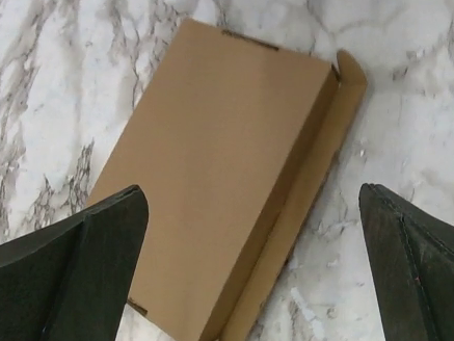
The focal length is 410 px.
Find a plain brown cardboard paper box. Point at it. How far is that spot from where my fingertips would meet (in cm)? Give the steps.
Where the fingertips would meet: pixel (253, 194), depth: about 14.9 cm
Plain brown cardboard paper box: pixel (231, 140), depth: about 27.3 cm
Ahead = object depth - fingertip depth = 27.3 - 14.9 = 12.4 cm
Right of the fingertips: about -2.1 cm
Down from the fingertips: about -2.0 cm
Total distance = sqrt(ahead^2 + right^2 + down^2) = sqrt(12.4^2 + (-2.1)^2 + (-2.0)^2) = 12.7 cm
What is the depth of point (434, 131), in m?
0.263
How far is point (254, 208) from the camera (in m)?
0.255
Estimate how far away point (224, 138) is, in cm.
27.5
